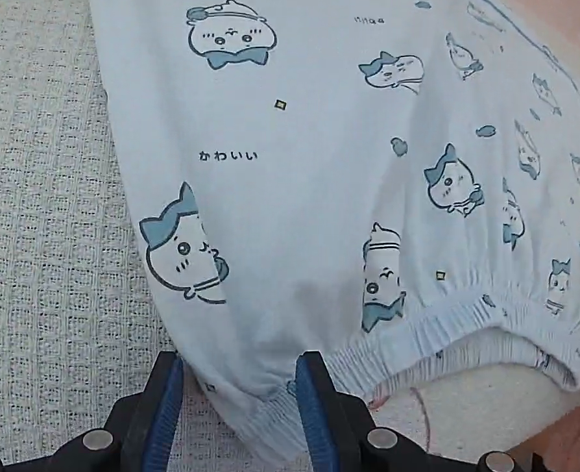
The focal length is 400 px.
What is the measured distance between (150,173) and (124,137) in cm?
1.7

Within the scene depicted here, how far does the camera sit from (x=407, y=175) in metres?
0.185

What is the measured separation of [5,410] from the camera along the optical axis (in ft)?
0.313

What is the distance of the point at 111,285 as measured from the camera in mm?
122

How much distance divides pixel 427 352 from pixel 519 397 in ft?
0.293

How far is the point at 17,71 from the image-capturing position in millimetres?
125

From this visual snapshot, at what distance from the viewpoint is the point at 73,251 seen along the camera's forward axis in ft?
0.391

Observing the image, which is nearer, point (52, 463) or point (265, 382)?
point (52, 463)

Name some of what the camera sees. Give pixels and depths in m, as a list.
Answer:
- light blue shorts (310, 122): 0.168 m
- elastic waistband (440, 342): 0.164 m

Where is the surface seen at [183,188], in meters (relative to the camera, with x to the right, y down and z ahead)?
(-0.037, -0.017, 0.135)

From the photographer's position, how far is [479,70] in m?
0.251

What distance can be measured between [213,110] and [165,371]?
10.2cm

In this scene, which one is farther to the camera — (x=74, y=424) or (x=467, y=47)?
(x=467, y=47)

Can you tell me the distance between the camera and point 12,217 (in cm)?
11.3

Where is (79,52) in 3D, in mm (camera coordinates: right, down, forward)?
(-85, -79, 138)

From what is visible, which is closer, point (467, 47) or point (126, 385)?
point (126, 385)

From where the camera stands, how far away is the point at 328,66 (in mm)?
183

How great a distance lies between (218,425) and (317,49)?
17.2 cm
